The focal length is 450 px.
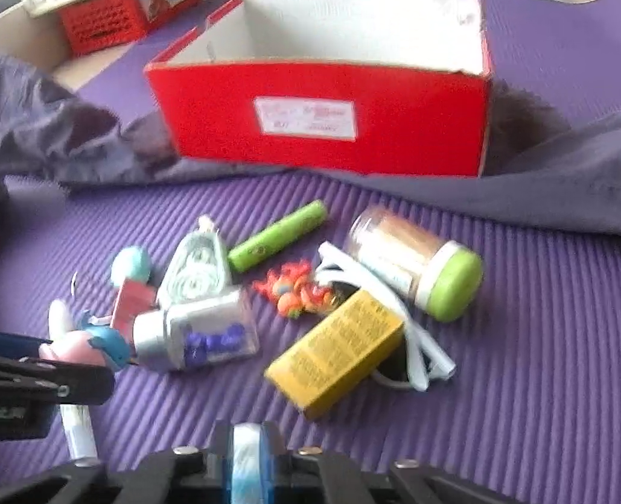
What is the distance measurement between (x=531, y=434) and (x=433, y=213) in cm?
18.5

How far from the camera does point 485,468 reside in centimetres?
20.2

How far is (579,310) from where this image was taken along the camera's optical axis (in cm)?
26.3

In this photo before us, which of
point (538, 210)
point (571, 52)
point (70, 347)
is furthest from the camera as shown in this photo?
point (571, 52)

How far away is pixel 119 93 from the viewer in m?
0.644

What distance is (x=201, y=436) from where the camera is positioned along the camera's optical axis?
233mm

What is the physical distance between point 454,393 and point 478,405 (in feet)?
0.052

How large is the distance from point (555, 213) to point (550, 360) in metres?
0.119

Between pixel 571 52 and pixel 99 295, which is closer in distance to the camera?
pixel 99 295

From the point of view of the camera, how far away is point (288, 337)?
276 millimetres

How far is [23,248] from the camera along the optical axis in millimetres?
390

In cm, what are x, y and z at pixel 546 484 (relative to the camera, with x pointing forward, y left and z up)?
(19.1, -13.0, -11.5)

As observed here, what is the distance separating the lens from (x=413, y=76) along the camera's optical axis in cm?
28.8

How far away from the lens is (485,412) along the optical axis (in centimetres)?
22.6

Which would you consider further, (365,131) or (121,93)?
(121,93)

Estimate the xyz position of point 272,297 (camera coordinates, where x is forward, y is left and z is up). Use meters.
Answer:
(0.291, 0.025, -0.030)

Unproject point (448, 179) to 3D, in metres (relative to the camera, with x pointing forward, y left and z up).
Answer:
(0.340, -0.108, 0.059)

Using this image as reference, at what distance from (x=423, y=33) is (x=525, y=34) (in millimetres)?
349

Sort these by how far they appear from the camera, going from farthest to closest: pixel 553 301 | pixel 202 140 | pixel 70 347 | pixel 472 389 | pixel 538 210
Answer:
pixel 202 140 > pixel 538 210 > pixel 553 301 > pixel 472 389 > pixel 70 347

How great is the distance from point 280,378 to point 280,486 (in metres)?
0.138

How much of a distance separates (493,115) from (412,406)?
317mm

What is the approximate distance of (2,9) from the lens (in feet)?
2.658

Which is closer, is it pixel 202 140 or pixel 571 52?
pixel 202 140
